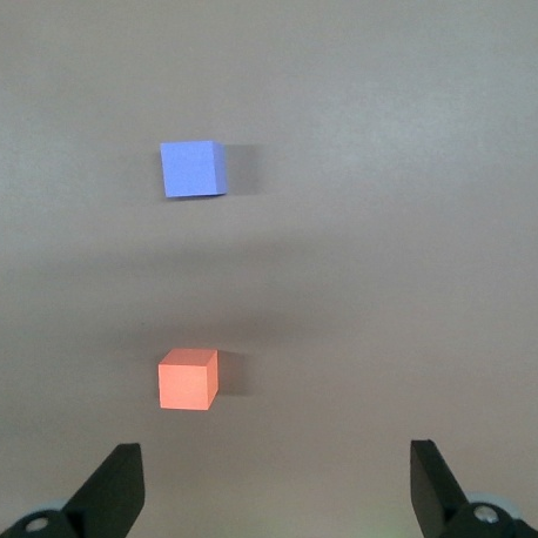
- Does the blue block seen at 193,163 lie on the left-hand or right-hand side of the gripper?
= left
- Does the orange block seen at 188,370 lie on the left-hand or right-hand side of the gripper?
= left
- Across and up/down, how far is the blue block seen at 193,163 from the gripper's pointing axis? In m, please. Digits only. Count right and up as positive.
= (-0.114, 0.153)
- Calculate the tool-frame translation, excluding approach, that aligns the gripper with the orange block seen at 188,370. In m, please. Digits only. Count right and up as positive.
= (-0.133, -0.095)
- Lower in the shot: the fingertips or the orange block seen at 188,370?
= the fingertips
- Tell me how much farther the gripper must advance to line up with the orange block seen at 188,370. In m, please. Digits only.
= 0.396
